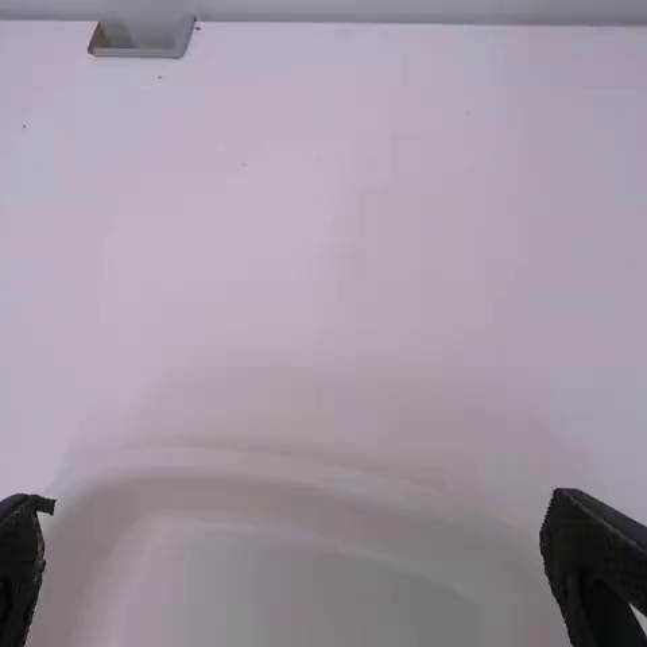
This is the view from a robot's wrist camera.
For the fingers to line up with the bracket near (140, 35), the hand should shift 10 centimeters to the left.
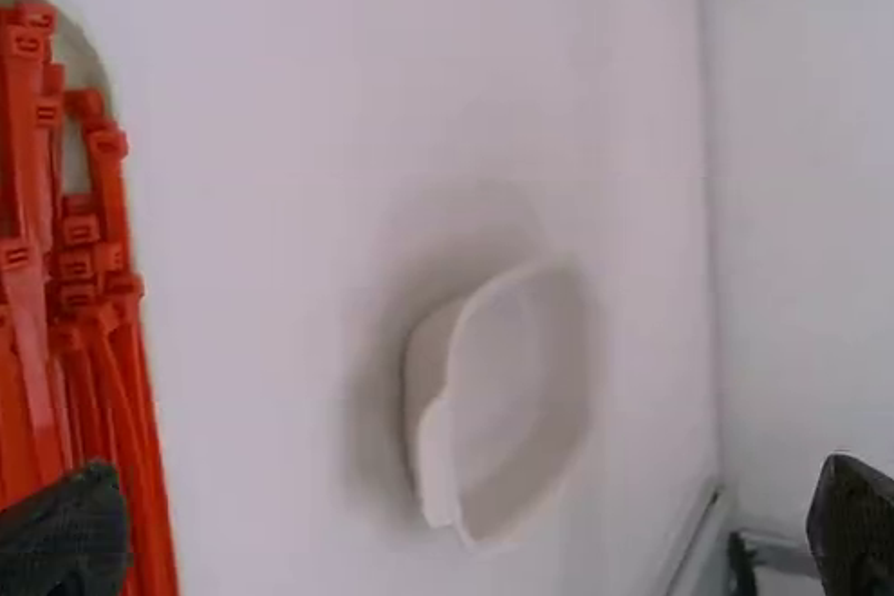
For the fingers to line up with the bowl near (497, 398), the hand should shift 2 centimeters to the right.
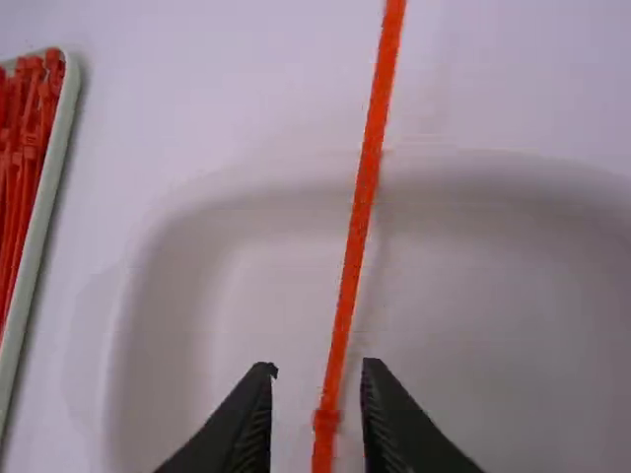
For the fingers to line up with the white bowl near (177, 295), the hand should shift 6 centimeters to the left.
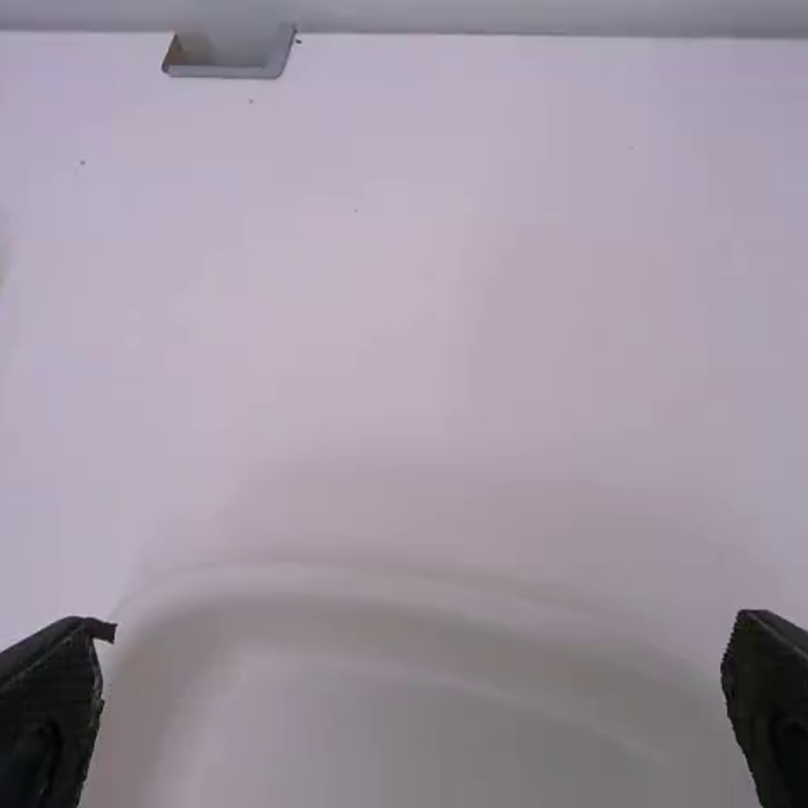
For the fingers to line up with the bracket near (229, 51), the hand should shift 10 centimeters to the left.
